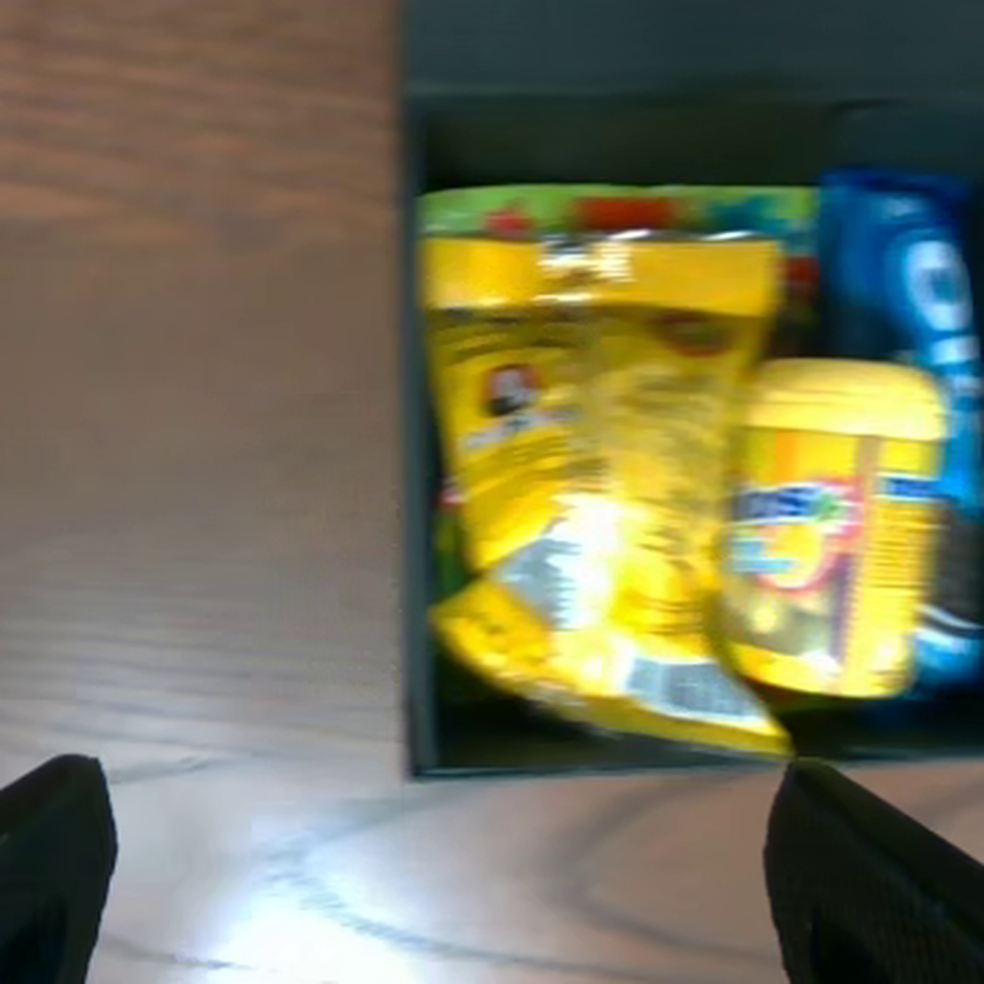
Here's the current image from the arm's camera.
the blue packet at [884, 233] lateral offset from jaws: 6 inches right
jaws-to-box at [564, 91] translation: 1 inch right, then 3 inches up, then 7 inches forward
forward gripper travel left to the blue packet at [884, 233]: 9 inches
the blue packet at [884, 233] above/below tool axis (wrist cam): 1 inch up
